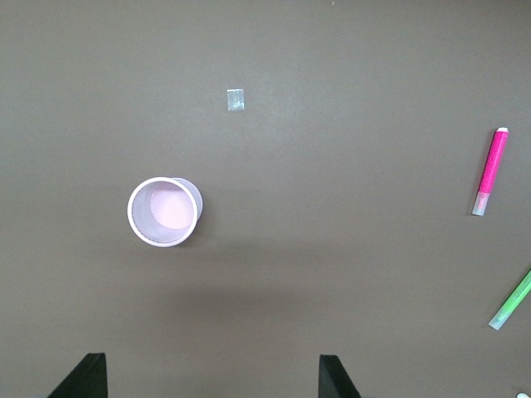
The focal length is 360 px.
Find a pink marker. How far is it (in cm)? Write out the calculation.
Position in the image: (500, 136)
Edge pixels: (476, 214), (503, 127)
Apparent size = sqrt((503 - 476)**2 + (214 - 127)**2) = 91 px
True size ~ 12.9 cm
Distance = focal length * true size / apparent size = 360 * 12.9 / 91 = 51.0 cm
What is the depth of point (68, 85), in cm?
51.6
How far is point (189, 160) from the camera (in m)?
0.54
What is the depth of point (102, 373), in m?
0.14
